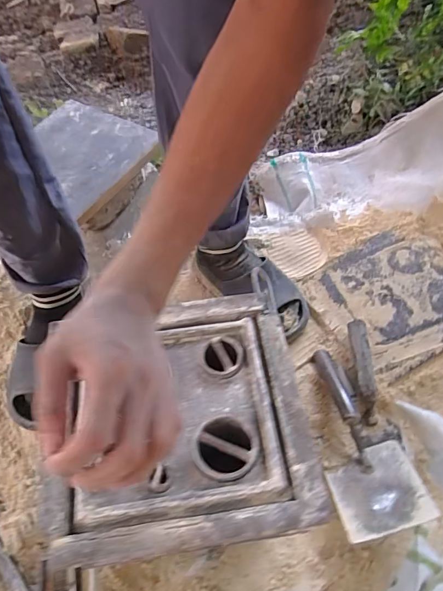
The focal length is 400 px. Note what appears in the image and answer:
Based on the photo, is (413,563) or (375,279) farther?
(375,279)

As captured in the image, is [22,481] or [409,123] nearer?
[22,481]

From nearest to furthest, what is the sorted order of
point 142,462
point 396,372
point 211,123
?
point 142,462 < point 211,123 < point 396,372

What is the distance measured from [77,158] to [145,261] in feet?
1.686

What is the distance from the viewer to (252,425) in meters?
0.372

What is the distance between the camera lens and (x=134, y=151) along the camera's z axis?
0.723 m

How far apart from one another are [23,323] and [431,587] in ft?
2.350

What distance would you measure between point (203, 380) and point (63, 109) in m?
0.644

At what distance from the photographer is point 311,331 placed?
0.664m

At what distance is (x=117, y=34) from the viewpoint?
1188mm

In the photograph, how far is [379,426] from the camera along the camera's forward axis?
0.557 meters

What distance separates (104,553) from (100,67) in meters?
1.215

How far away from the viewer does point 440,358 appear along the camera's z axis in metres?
0.596

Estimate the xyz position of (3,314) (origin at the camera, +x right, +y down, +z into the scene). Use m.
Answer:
(-0.380, 0.042, 0.710)

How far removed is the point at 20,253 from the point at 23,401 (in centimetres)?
22.1

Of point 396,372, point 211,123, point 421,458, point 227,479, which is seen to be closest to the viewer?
point 211,123

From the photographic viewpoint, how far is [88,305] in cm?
27.4

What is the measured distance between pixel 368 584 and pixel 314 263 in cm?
50.1

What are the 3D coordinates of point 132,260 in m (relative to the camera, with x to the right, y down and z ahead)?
(-0.062, -0.020, 0.291)

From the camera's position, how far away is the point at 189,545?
31.1cm

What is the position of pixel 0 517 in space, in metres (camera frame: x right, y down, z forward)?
(-0.304, 0.311, 0.518)

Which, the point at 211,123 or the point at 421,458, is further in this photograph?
the point at 421,458

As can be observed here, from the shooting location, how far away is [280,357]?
16.25 inches
